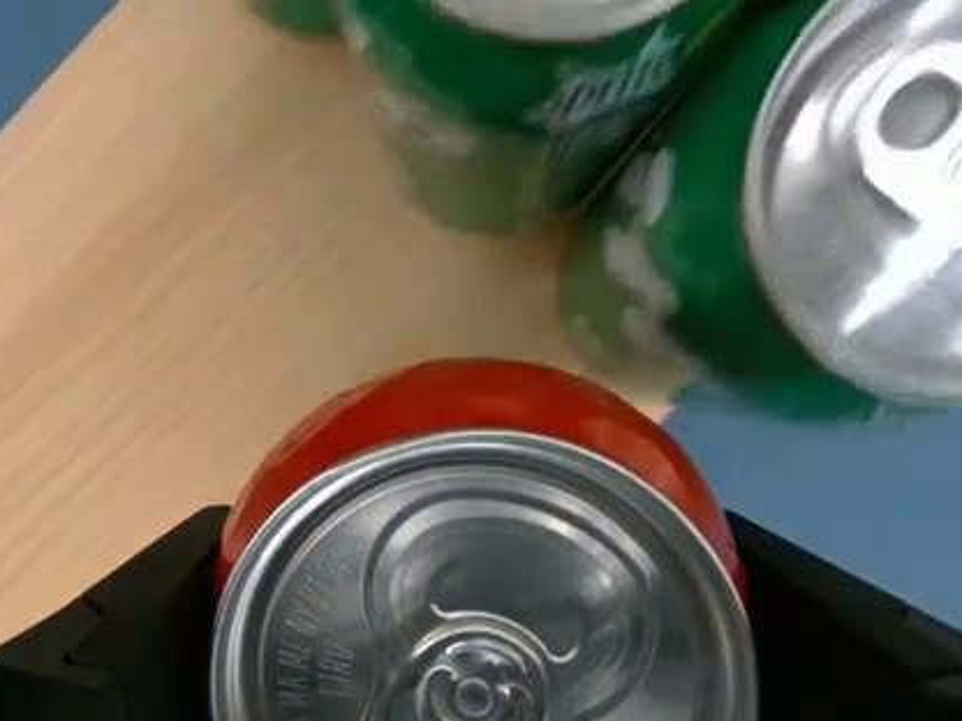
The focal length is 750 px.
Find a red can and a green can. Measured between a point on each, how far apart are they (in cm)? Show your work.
Red can: pixel (482, 638), depth ≈ 8.2 cm
Green can: pixel (523, 82), depth ≈ 10.1 cm
Offset across the image ≈ 7.0 cm
Depth offset = 10.1 − 8.2 = 1.9 cm
Distance = √(offset across the image² + depth offset²) = √(7.0² + 1.9²) = 7.3 cm
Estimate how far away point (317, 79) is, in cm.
20.9
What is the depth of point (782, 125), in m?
0.09
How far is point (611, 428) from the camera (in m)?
0.08
